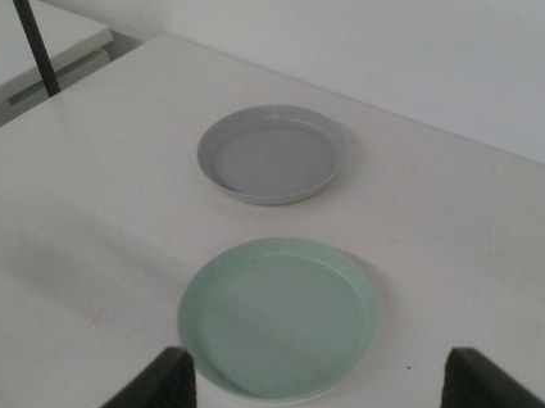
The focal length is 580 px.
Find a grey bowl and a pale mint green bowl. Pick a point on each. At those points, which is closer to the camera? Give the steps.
Grey bowl: at (269, 153), depth ~ 72.2 cm
Pale mint green bowl: at (278, 318), depth ~ 54.2 cm
Comparison: 54.2 < 72.2
Closer to the camera: pale mint green bowl
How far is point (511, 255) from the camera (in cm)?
58.3
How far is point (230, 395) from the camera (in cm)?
49.4
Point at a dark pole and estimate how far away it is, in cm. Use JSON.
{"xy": [37, 46], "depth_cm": 83.7}
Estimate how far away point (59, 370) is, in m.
0.523
